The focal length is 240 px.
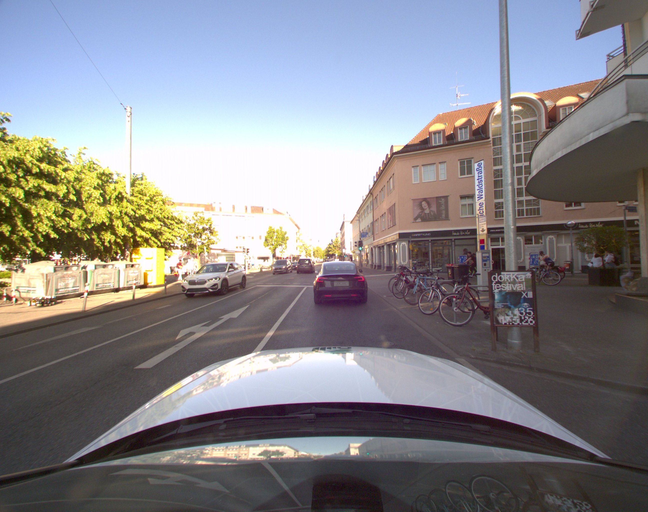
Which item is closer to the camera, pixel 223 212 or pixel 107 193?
pixel 107 193

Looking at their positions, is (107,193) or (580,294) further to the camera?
(107,193)

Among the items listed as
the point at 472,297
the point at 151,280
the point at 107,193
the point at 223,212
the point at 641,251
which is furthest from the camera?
the point at 223,212

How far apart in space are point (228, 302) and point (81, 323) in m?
3.95

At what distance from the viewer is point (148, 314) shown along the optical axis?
7.57 metres

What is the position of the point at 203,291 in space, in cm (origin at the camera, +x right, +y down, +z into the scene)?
(-585, 172, 1136)

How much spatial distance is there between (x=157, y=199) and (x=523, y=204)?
27.3m

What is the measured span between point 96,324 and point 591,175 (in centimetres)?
1428

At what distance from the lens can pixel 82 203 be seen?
11683 mm

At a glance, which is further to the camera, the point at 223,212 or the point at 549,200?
the point at 223,212

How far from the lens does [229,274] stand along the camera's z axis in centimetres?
1211

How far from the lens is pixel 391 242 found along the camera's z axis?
83.4ft

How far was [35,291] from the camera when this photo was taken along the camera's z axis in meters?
9.46

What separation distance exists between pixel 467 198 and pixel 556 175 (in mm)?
15400

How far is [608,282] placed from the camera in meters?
10.7

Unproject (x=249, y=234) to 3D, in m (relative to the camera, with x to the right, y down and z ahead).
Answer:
(-24.96, -6.39, 76.61)

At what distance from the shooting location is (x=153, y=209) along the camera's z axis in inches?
606

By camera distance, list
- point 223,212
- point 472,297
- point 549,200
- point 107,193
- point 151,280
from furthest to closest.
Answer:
point 223,212 → point 151,280 → point 107,193 → point 549,200 → point 472,297

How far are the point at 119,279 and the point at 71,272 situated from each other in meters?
2.37

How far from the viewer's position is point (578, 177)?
22.9 ft

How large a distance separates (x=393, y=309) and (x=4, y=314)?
12.3 metres

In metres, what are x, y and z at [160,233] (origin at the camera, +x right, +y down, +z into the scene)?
(-11.37, -1.38, 16.40)

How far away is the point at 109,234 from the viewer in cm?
1268
